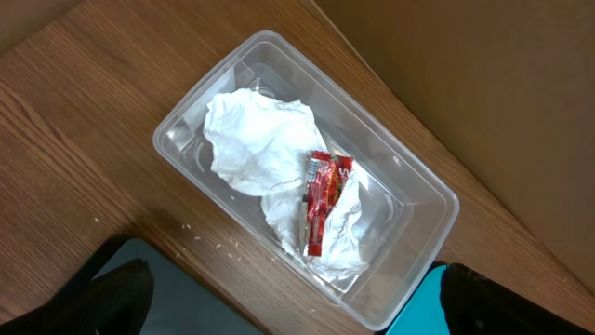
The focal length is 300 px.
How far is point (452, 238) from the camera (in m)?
0.472
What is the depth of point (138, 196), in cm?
38.2
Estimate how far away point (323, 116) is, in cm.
43.0
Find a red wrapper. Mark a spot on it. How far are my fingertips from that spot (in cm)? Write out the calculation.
Where the fingertips would meet: pixel (295, 275), depth ≈ 9.5 cm
Red wrapper: pixel (329, 167), depth ≈ 40.1 cm
Ahead = object depth - fingertip depth = 40.1 - 9.5 = 30.6 cm
Right of the fingertips ≈ 4.2 cm
Down from the fingertips ≈ -3.4 cm
Total distance = √(ahead² + right² + down²) = √(30.6² + 4.2² + (-3.4)²) = 31.1 cm
